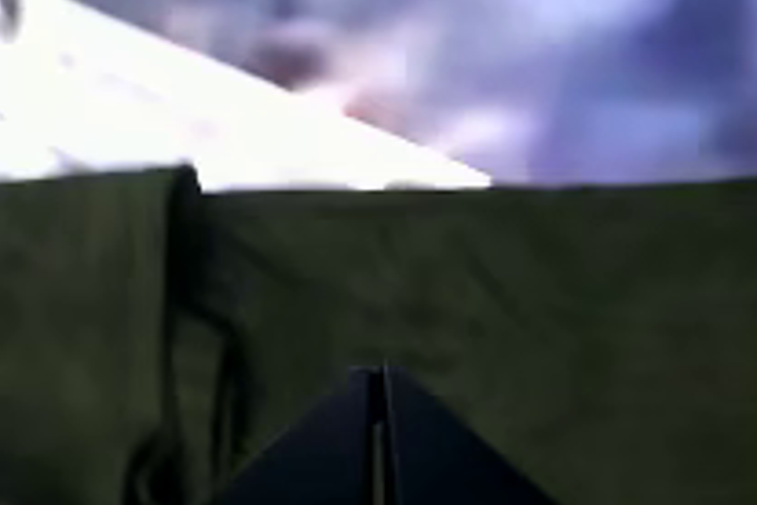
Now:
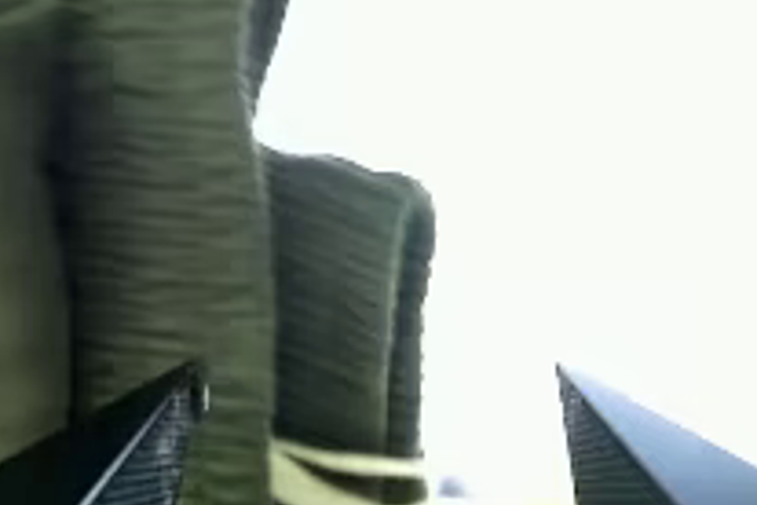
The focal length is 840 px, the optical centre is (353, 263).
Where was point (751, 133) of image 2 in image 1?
out of view
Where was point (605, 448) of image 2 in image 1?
on the gripper
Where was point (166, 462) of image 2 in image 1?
on the gripper
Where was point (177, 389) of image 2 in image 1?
on the gripper
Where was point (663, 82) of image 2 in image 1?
out of view
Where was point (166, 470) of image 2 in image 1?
on the gripper
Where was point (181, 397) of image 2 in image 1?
on the gripper
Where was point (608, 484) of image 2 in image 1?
on the gripper
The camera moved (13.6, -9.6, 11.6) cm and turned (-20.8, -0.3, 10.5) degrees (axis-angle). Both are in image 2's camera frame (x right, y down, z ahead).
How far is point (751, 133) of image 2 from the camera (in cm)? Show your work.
In image 1: out of view, so can't triangulate
Depth ~ 18.7 cm
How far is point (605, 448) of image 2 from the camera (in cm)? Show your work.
In image 1: it moves with the camera, so can't triangulate
Depth ~ 14.1 cm
